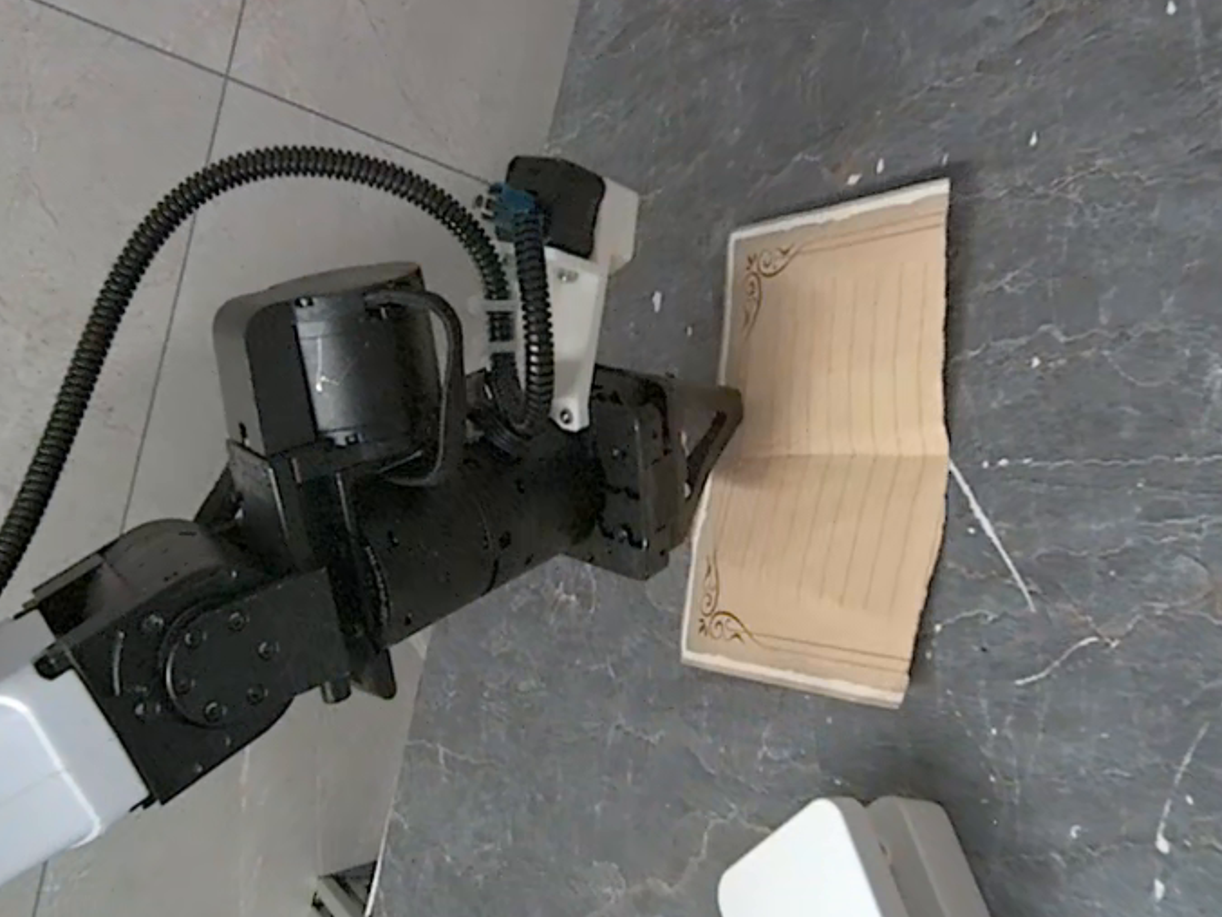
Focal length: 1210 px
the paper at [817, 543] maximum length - 190mm.
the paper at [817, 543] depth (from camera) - 493mm.
